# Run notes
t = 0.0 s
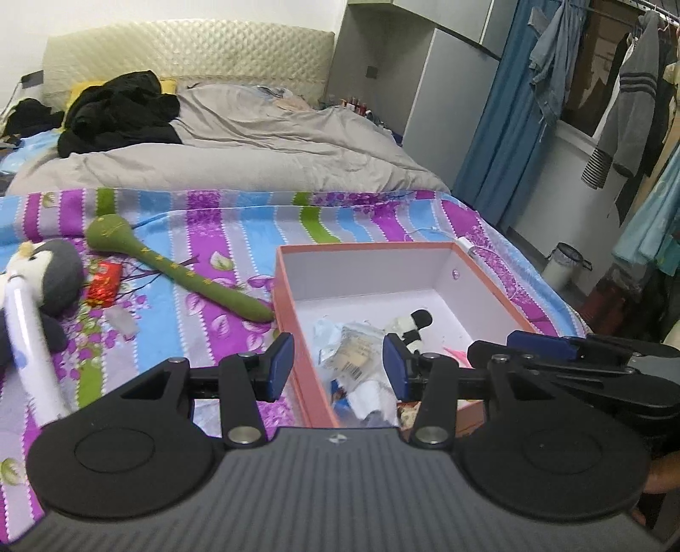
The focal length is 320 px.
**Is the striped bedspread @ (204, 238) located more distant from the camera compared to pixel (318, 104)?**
No

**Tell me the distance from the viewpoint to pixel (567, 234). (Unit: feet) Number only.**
6.1

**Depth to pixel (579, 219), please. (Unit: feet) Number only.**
5.7

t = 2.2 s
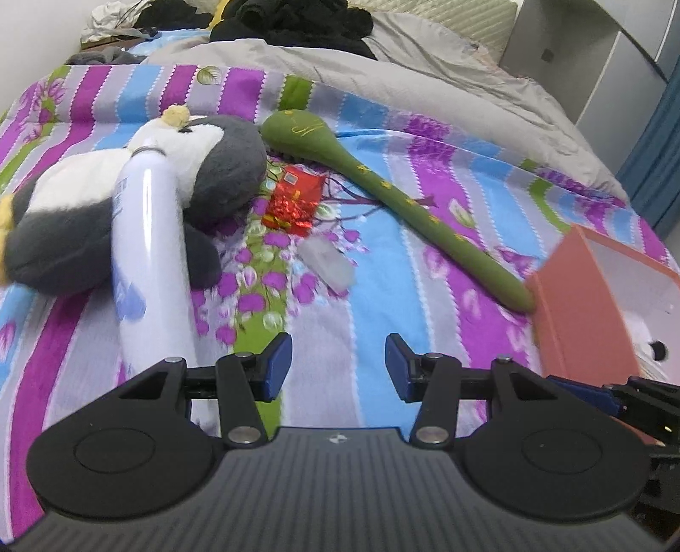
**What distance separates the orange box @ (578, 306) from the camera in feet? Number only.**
0.8

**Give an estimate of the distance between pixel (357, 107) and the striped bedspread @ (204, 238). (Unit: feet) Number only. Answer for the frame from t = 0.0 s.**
5.9

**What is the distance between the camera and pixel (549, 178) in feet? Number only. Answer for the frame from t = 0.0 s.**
6.2

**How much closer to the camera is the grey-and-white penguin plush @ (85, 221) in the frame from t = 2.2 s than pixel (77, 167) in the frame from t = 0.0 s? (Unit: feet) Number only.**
1.2

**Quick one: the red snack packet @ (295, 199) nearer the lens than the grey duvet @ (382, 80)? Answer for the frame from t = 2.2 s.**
Yes

